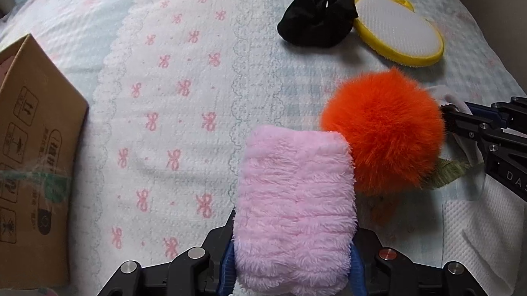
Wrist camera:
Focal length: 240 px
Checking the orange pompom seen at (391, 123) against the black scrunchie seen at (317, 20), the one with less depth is the orange pompom.
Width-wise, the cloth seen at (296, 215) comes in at 4.8 centimetres.
